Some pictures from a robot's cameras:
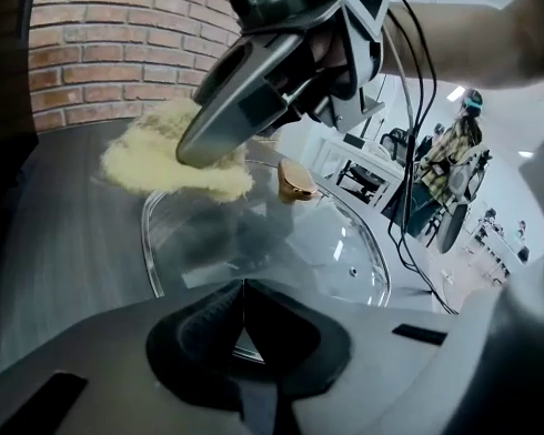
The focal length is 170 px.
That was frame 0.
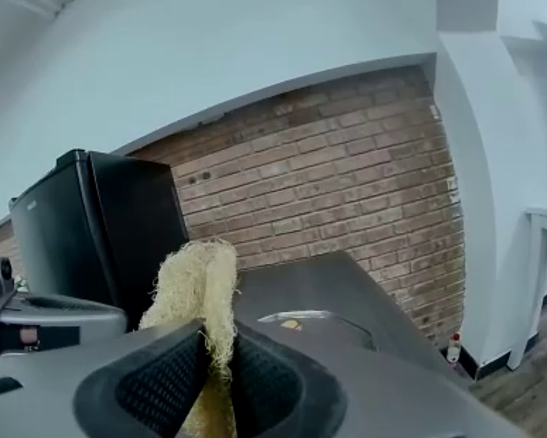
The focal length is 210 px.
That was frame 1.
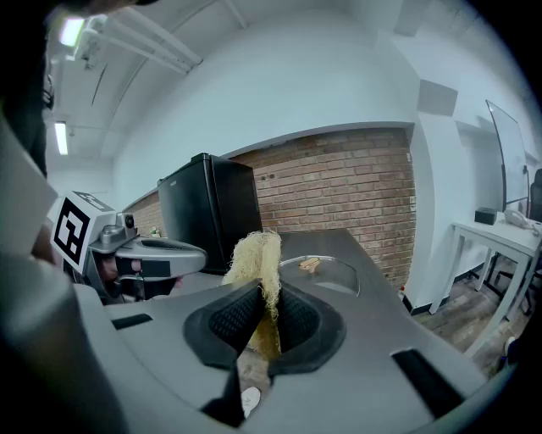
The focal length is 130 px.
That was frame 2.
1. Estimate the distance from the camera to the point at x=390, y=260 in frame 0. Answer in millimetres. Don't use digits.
two hundred thirty millimetres
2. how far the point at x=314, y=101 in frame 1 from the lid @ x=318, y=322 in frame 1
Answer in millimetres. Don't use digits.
eight hundred fifteen millimetres
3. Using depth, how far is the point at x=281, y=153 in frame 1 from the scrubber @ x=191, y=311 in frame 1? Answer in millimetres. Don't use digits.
eight hundred thirty-seven millimetres
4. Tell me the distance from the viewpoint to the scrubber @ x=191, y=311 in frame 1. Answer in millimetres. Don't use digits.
one hundred six millimetres
